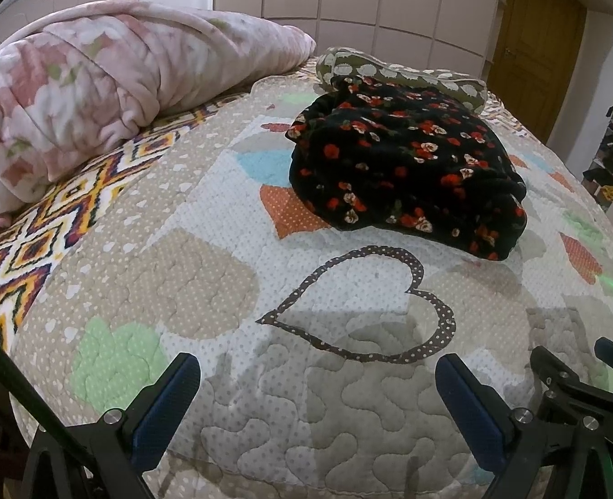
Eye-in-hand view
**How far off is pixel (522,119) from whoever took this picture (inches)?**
About 84.0 in

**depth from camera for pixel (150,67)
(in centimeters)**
About 34.7 cm

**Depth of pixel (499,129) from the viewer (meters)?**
About 0.594 m

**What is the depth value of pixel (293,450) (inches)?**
About 4.6 in

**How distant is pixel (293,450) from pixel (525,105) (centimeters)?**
About 346.3 cm

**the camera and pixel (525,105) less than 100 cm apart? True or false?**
False

